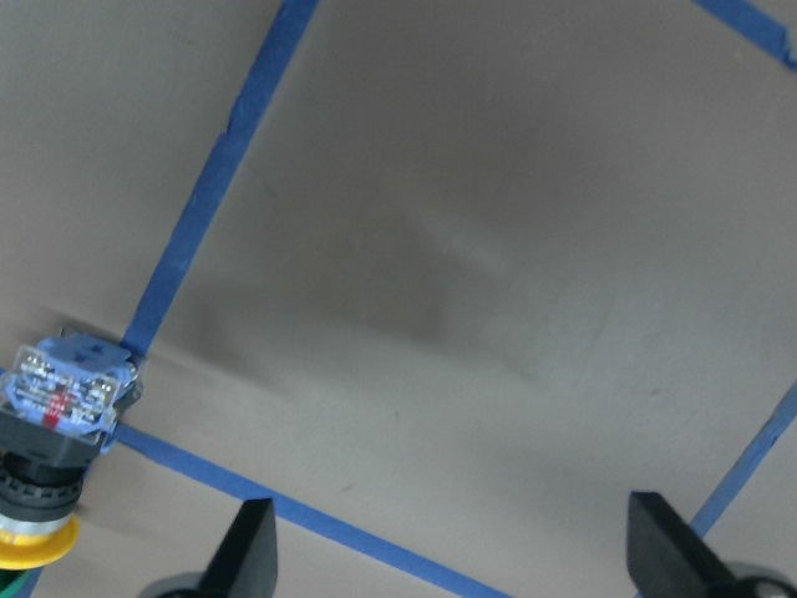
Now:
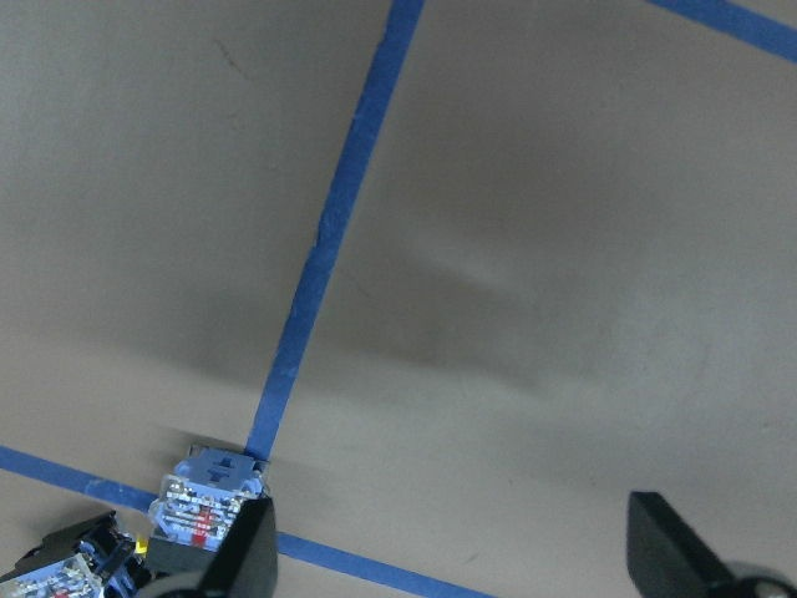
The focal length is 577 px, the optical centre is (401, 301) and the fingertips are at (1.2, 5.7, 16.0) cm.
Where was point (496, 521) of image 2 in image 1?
[376, 453]
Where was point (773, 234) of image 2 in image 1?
[690, 204]
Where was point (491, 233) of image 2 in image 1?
[412, 152]
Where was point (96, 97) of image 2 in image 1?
out of view
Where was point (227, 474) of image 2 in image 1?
[94, 358]
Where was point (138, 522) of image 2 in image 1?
out of view
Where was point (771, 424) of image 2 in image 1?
[660, 392]
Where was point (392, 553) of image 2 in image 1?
[265, 473]
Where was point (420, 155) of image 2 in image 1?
[349, 54]
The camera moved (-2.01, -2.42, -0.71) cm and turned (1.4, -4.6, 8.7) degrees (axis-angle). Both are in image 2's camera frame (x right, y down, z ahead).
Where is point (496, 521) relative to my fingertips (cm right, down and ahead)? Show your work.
Match in image 1: (376, 453)
Lens distortion: small
Without the rotation = (376, 453) rotated by (-1.4, 4.6, -8.7) degrees = (447, 467)
Shift in y = 467 - 521 = -54 px
Pixels from centre = 467 - 301 = 166 px
Depth = (focal length · move down - pixels from centre · move ahead) / shift = (577 · (-2.42) - 166 · (-0.71)) / (-54) = (-1396.34 - (-117.86)) / (-54) = -1278.48 / (-54) = 23.7 cm
Right of the camera = (x - centre x) · depth / focal length = (496 - 401) · 23.7 / 577 = 3.9 cm
Down from the camera = (y - centre y) · depth / focal length = (521 - 301) · 23.7 / 577 = 9.0 cm
Offset = (right, down, depth) - fingertips = (3.9, 9.0, 23.7) - (1.2, 5.7, 16.0) = (2.7, 3.3, 7.7) cm
If I closed now, would that point be between the fingertips? no
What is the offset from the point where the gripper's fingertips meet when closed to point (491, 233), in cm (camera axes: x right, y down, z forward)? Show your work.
Match in image 1: (412, 152)
Lens distortion: small
Without the rotation = (412, 152) rotated by (-1.4, 4.6, -8.7) degrees = (437, 163)
Shift in y = 163 - 233 = -70 px
Pixels from centre = 163 - 301 = -138 px
Depth = (focal length · move down - pixels from centre · move ahead) / shift = (577 · (-2.42) - (-138) · (-0.71)) / (-70) = (-1396.34 - 97.98) / (-70) = -1494.32 / (-70) = 21.3 cm
Right of the camera = (x - centre x) · depth / focal length = (491 - 401) · 21.3 / 577 = 3.3 cm
Down from the camera = (y - centre y) · depth / focal length = (233 - 301) · 21.3 / 577 = -2.5 cm
Offset = (right, down, depth) - fingertips = (3.3, -2.5, 21.3) - (1.2, 5.7, 16.0) = (2.1, -8.2, 5.3) cm
If I closed now, would that point be between the fingertips? no
